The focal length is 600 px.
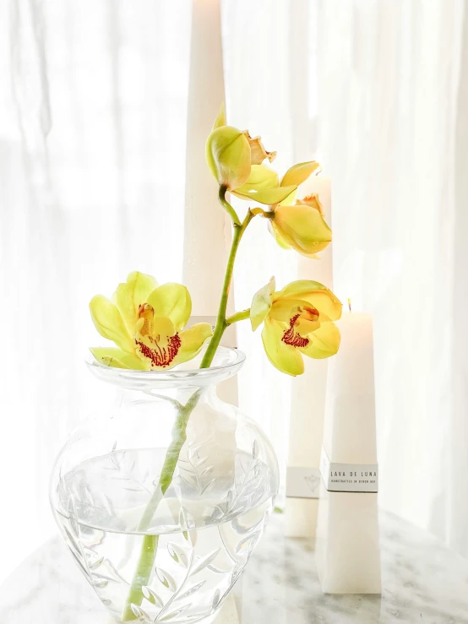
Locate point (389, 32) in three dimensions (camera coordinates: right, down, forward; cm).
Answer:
(20, -36, 76)

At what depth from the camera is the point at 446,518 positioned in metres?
0.90

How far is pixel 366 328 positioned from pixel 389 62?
1.37 ft

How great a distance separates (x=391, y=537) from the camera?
0.65m

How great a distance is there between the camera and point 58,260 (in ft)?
2.46

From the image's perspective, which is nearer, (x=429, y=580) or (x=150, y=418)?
(x=150, y=418)

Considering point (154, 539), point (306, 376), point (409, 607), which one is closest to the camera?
point (154, 539)

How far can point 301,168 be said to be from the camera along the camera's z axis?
0.41m

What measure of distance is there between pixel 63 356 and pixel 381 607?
1.55ft

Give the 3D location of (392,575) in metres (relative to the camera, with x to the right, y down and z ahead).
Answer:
(0.15, 0.25, 0.58)

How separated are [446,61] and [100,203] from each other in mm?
482

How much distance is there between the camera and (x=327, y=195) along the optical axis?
1.93 feet

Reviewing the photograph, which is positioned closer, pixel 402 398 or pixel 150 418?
pixel 150 418

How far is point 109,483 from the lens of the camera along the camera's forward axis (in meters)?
0.42

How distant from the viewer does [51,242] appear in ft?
2.44

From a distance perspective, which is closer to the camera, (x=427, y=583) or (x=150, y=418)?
(x=150, y=418)

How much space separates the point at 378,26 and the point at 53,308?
544 mm

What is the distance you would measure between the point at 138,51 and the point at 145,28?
0.03 m

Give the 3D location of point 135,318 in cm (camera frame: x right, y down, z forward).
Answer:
(-6, 0, 39)

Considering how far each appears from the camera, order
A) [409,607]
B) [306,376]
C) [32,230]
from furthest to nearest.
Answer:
[32,230] > [306,376] > [409,607]

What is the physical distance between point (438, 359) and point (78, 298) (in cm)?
51

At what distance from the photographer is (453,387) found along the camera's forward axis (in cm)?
85

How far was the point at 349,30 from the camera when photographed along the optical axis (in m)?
0.76
